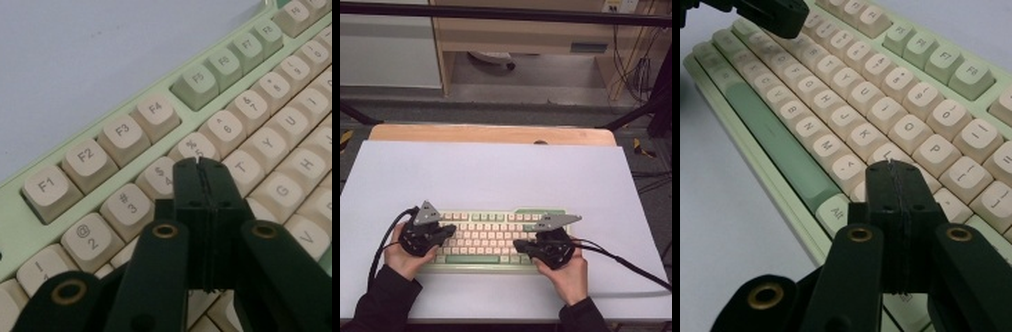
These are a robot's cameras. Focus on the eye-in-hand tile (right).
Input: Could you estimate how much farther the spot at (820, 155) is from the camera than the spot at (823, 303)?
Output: The spot at (820, 155) is more remote from the camera than the spot at (823, 303) by 11.1 centimetres.
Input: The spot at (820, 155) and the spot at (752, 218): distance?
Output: The real-world distance between the spot at (820, 155) and the spot at (752, 218) is approximately 6.1 centimetres.
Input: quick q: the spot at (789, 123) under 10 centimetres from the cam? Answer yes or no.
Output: no
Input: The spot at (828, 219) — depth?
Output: The z-distance from the camera to the spot at (828, 219) is 14.2 centimetres.
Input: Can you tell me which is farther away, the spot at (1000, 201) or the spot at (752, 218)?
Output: Given the spot at (1000, 201) and the spot at (752, 218), the farther one from the lens is the spot at (752, 218).
